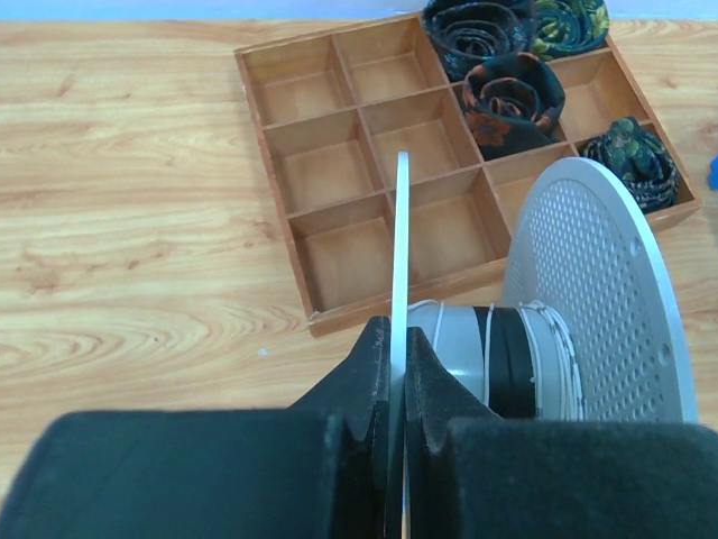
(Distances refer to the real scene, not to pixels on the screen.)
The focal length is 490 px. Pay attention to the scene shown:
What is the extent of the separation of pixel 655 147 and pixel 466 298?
8.06 inches

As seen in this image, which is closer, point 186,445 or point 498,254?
point 186,445

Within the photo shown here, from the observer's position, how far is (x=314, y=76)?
485mm

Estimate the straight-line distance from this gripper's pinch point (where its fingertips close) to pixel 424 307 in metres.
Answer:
0.036

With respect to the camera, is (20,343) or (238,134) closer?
(20,343)

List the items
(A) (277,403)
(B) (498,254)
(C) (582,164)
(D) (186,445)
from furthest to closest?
(B) (498,254) > (A) (277,403) > (C) (582,164) > (D) (186,445)

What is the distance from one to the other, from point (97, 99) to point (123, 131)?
1.86 inches

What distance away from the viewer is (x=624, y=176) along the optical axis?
37.0cm

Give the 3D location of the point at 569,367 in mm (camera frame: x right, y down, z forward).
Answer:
(69, 32, 154)

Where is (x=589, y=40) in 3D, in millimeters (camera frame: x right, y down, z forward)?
(219, -217, 441)

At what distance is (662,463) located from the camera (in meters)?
0.031

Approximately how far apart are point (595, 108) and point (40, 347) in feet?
1.779

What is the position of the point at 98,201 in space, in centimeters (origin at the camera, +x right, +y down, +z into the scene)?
(-22.8, -5.9, 44.4)

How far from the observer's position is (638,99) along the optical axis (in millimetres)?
421

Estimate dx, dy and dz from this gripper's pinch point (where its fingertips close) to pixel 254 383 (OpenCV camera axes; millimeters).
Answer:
(-94, 70, 241)

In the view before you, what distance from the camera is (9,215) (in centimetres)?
44.1

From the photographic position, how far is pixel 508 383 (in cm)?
15.5

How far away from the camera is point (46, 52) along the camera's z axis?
50.0cm

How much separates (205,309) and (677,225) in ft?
1.401

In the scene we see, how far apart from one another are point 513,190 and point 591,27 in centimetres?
17.6

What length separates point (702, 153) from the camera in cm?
45.6

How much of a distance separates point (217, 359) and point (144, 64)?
0.307 m

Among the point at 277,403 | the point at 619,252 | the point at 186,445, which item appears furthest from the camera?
the point at 277,403

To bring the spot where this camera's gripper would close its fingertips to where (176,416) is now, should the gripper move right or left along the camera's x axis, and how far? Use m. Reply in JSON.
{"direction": "left", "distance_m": 0.025}

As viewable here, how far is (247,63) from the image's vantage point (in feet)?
1.476

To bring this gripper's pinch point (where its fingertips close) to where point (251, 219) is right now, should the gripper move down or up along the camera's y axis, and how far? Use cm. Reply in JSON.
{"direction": "up", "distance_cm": 6.4}
